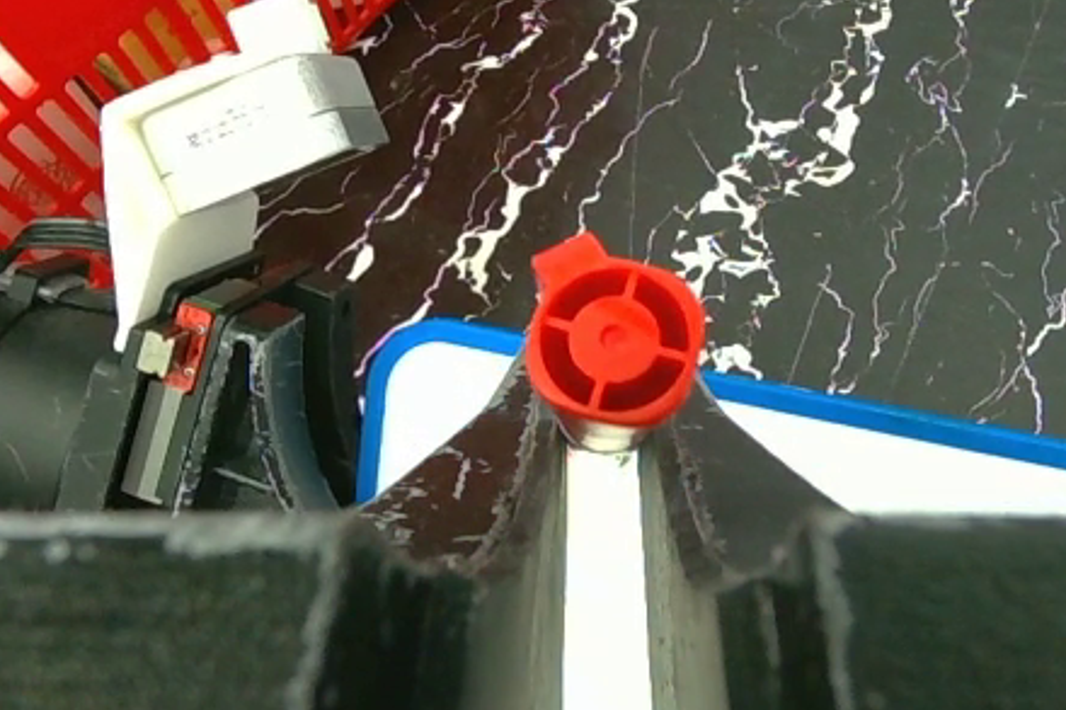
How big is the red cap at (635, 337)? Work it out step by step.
Physical size ≈ 1.6 cm
Edge pixels: (534, 315), (700, 351)
Size in pixels = sqrt((700 - 534)^2 + (351 - 315)^2) = 170 px
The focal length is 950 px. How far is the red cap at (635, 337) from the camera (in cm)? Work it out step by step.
Distance from the camera = focal length * physical size / size in pixels = 950 * 1.6 / 170 = 8.9 cm
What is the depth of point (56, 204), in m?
0.405
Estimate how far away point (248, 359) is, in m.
0.210
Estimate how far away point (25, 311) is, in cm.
22.8
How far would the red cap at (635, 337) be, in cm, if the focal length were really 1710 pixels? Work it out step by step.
Distance from the camera = focal length * physical size / size in pixels = 1710 * 1.6 / 170 = 16.1 cm
